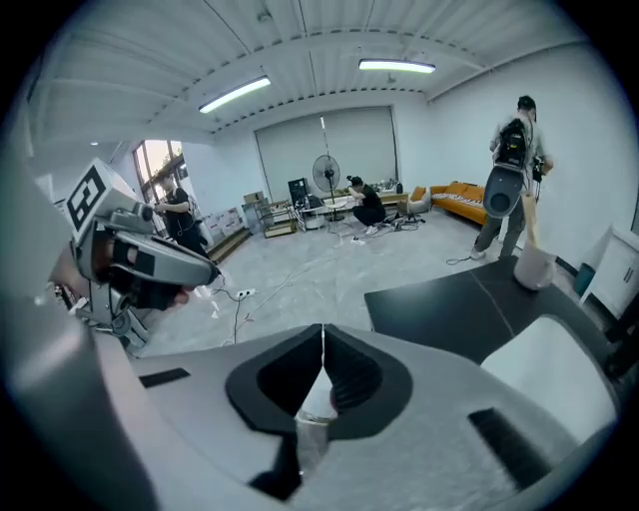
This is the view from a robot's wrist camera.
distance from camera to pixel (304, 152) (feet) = 11
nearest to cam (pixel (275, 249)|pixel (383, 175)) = pixel (275, 249)
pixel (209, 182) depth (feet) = 12
